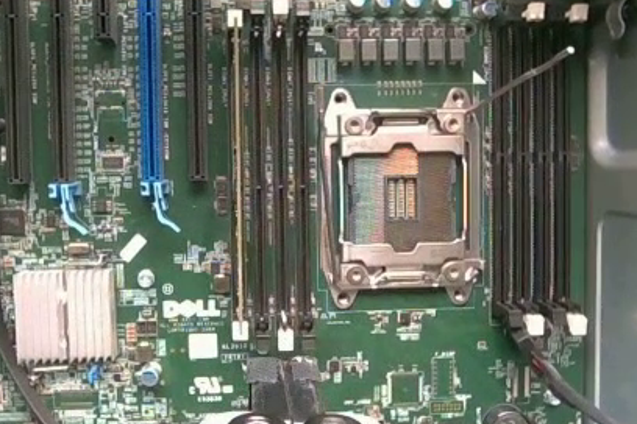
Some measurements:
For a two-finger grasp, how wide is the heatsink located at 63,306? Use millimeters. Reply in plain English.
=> The heatsink located at 63,306 is approximately 45 mm in width.
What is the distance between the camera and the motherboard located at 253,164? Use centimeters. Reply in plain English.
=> The motherboard located at 253,164 sits 28.5 cm from the camera.
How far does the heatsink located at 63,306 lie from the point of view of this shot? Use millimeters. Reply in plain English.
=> Relative to the camera, the heatsink located at 63,306 sits at a depth of 279 mm.
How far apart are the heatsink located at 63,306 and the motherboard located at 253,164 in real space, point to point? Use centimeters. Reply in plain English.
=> The straight-line distance between the heatsink located at 63,306 and the motherboard located at 253,164 is 10.8 cm.
